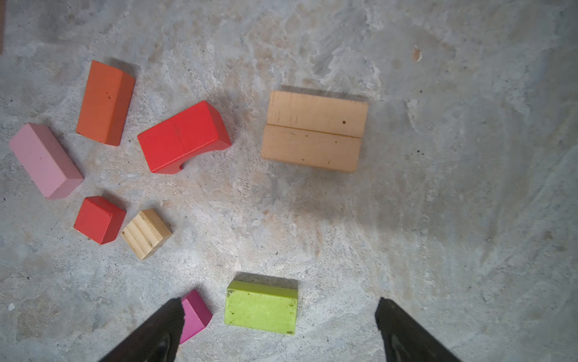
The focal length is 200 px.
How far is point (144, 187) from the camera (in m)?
0.189
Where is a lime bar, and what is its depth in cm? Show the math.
Pixel: (261, 308)
Edge pixels: (225, 301), (296, 312)
Span in pixels = sqrt((296 - 225)^2 + (312 - 301)^2) = 72 px
Actual span ≈ 6.0 cm
Depth = focal length * actual span / span in pixels = 200 * 6.0 / 72 = 16.7 cm
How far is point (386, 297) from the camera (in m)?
0.173
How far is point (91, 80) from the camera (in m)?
0.172
